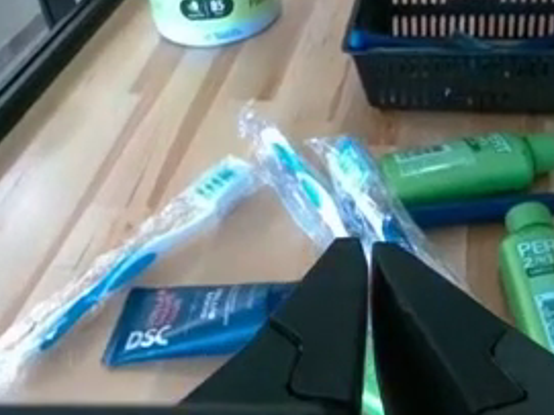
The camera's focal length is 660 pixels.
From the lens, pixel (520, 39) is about 46.2 cm away.
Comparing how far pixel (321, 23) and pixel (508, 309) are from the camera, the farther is pixel (321, 23).
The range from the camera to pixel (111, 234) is 38.5 cm.
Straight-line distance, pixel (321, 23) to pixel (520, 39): 15.9 cm.
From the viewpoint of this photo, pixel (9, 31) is 263.7 cm away.
